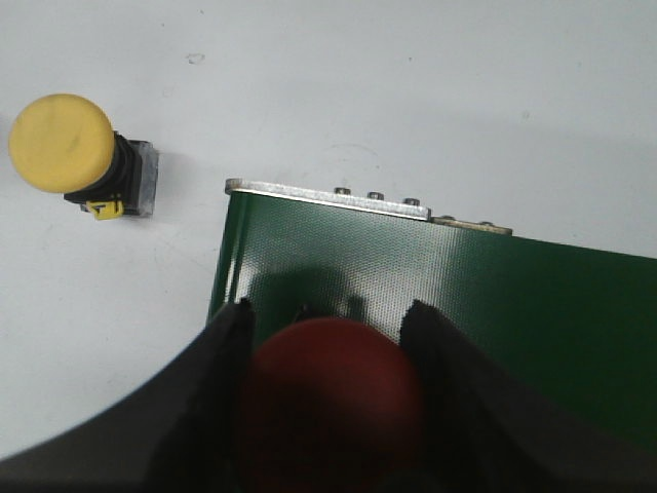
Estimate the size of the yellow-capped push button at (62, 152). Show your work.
True span: about 3.7 cm
Edge pixels: (62, 93), (62, 192)
Span in the image = 192 - 93 = 99 px
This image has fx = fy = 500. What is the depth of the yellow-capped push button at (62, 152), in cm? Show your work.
Depth = focal length * true span / span in the image = 500 * 3.7 / 99 = 18.7 cm
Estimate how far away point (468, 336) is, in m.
0.190
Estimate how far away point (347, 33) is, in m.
0.280
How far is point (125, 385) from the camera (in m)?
0.248
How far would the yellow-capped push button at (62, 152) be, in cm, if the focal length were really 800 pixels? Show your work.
Depth = focal length * true span / span in the image = 800 * 3.7 / 99 = 29.9 cm
